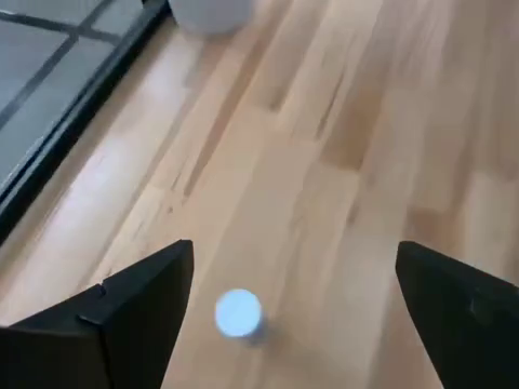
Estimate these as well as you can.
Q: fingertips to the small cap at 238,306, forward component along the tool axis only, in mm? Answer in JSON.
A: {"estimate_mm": 76}
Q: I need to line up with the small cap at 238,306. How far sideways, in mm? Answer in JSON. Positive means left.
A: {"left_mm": 29}
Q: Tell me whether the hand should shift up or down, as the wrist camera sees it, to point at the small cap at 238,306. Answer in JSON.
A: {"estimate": "down"}
